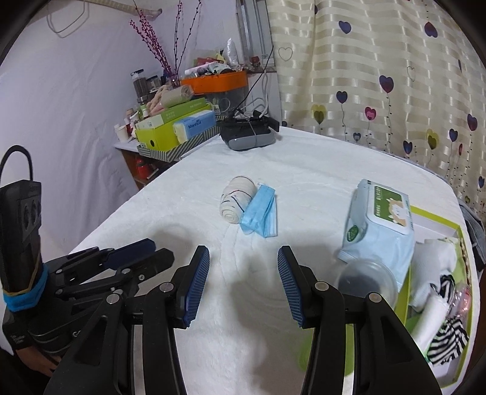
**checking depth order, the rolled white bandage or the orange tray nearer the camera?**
the rolled white bandage

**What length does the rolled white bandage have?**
7.8 centimetres

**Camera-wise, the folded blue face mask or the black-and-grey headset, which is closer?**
the folded blue face mask

